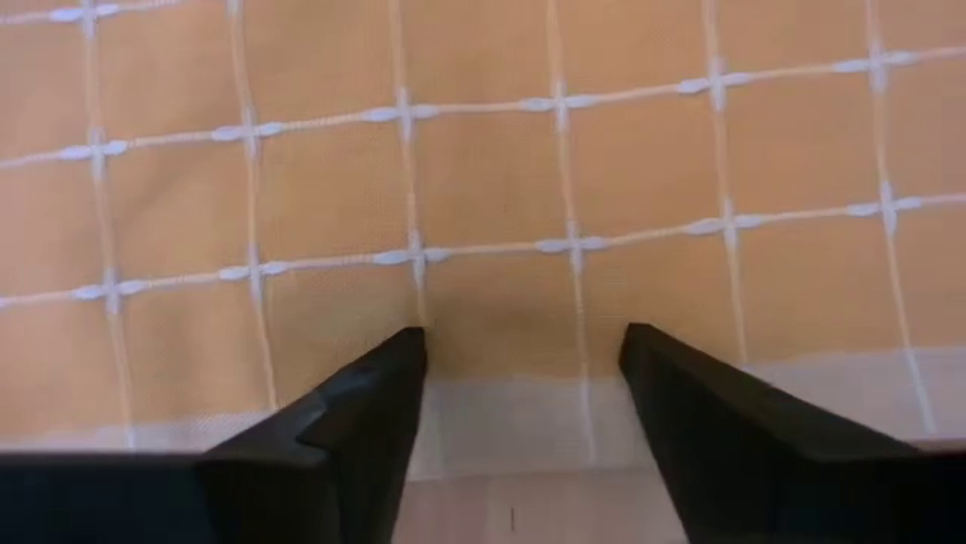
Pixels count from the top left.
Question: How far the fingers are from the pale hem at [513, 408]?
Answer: About 12 mm

